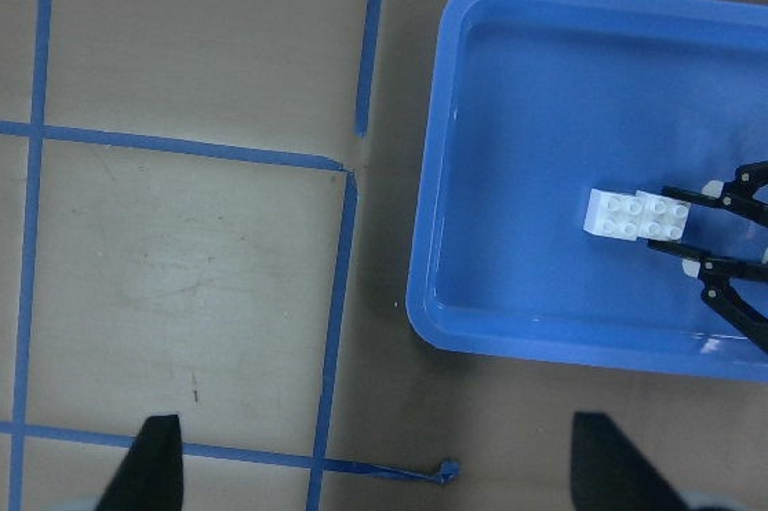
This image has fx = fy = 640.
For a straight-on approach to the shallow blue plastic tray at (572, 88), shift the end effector 6.6 inches to the right and 3.9 inches up.
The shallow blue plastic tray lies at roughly 18.6 inches from the camera.
